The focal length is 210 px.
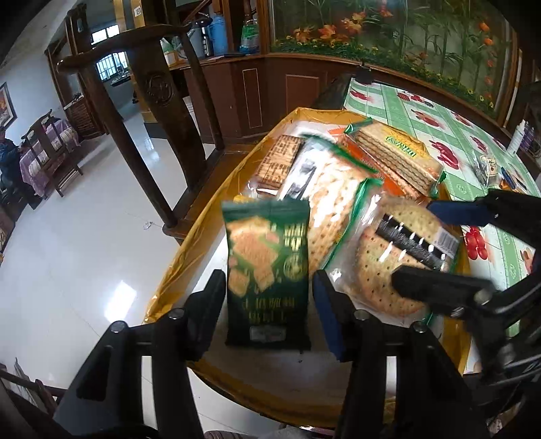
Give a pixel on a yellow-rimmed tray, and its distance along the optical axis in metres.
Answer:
(176, 269), 0.113 metres

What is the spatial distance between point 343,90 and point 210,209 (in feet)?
1.510

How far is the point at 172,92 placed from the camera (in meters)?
0.422

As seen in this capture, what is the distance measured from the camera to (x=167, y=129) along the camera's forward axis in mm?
434

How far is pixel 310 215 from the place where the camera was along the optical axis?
122 millimetres

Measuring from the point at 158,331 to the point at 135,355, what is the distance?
0.051 ft

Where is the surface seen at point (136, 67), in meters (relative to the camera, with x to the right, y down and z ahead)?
(-0.297, -0.352, 0.298)

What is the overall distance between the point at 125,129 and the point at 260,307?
0.413m

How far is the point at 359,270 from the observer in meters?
0.112

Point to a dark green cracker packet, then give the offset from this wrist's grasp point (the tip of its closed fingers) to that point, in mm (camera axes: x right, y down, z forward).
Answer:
(268, 269), offset (1, -9, -17)

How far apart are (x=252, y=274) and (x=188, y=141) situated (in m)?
0.517

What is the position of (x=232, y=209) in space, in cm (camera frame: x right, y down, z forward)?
(-2.1, -0.8, 12.6)

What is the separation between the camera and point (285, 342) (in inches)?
4.15

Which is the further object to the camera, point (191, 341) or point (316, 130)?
point (316, 130)

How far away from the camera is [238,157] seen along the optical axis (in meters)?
0.684

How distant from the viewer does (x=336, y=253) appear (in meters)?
0.120

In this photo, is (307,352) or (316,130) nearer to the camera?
(307,352)

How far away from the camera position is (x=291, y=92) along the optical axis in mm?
1202

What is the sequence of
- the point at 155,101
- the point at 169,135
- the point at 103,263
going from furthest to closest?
the point at 103,263
the point at 169,135
the point at 155,101

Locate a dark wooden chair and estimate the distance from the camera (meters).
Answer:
(162, 111), 0.409 meters
